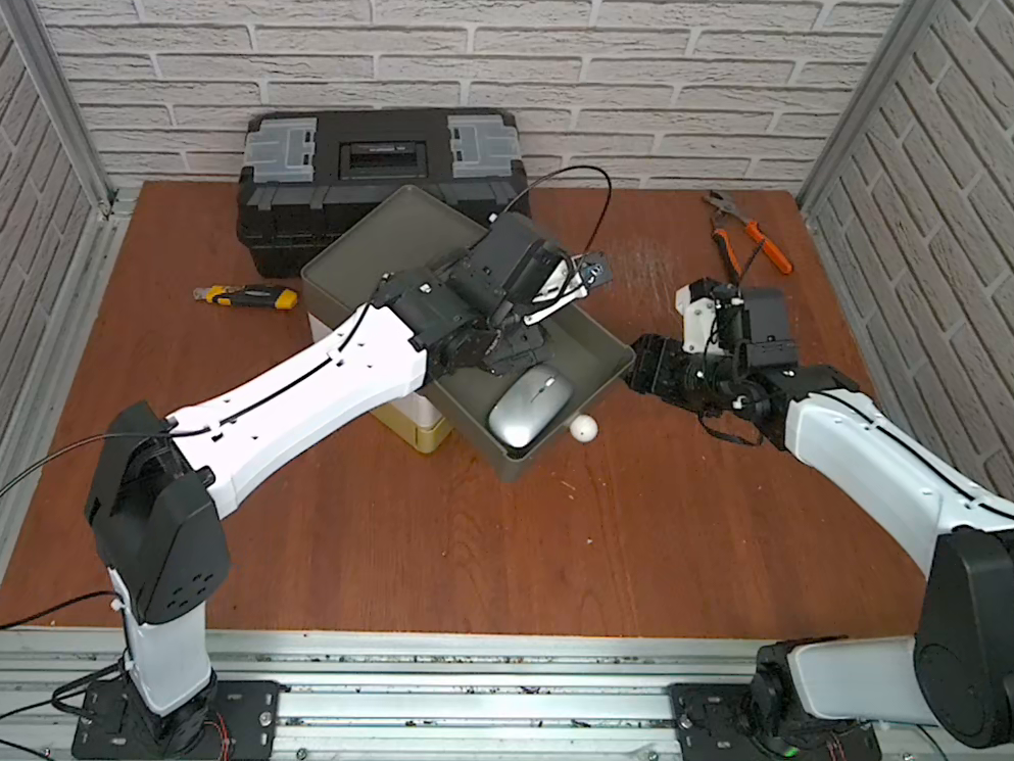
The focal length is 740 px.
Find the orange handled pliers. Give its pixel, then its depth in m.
(721, 213), 1.207 m
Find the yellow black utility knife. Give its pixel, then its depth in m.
(222, 294), 1.085 m
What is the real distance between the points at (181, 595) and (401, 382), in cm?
20.0
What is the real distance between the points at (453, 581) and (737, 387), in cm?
39.7
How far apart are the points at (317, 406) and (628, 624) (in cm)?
53.4
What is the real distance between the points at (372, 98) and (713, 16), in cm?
49.7
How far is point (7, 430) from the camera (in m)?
1.005
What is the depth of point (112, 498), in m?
0.478
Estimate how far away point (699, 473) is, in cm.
93.6
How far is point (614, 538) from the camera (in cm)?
88.0
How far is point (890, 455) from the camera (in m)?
0.537
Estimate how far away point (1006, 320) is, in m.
0.849
